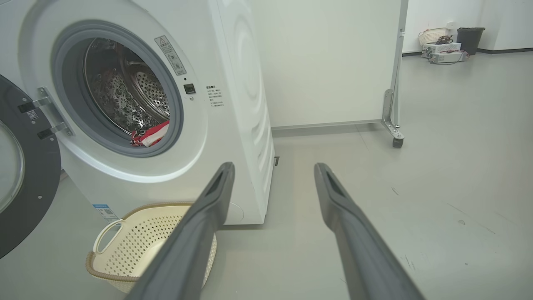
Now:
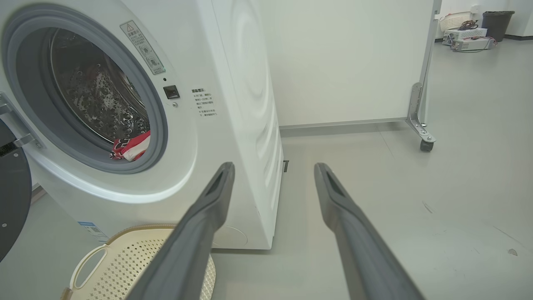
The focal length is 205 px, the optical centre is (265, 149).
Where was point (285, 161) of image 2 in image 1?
[276, 156]
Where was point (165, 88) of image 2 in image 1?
[184, 85]
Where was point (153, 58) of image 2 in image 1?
[178, 63]
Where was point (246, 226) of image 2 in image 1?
[243, 202]
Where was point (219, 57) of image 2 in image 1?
[227, 63]
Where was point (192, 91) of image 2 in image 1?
[206, 87]
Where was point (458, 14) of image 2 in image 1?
[435, 30]
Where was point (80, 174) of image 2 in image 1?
[102, 158]
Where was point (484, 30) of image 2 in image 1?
[459, 44]
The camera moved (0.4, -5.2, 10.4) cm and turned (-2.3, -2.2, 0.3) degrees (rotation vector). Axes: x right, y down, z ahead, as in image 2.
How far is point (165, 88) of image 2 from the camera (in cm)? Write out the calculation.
Same point in image 1: (184, 85)
Lens distortion: small
Without the rotation = (184, 85) rotated by (2.3, 2.2, -0.3) degrees = (192, 77)
Disparity in x = 192 - 165 = 27 px
Pixels from centre = 192 - 265 = -73 px
Depth = (focal length × move right - pixels from centre × move ahead) / disparity = (205 × 0.4 - (-73) × 10.4) / 27 = (82 - (-759.2)) / 27 = 841.2 / 27 = 31.2 cm
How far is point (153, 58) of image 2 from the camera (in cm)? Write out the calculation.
Same point in image 1: (178, 63)
Lens distortion: small
Without the rotation = (178, 63) rotated by (2.3, 2.2, -0.3) degrees = (185, 55)
Disparity in x = 185 - 153 = 32 px
Pixels from centre = 185 - 265 = -80 px
Depth = (focal length × move right - pixels from centre × move ahead) / disparity = (205 × 0.4 - (-80) × 10.4) / 32 = (82 - (-832)) / 32 = 914 / 32 = 28.6 cm
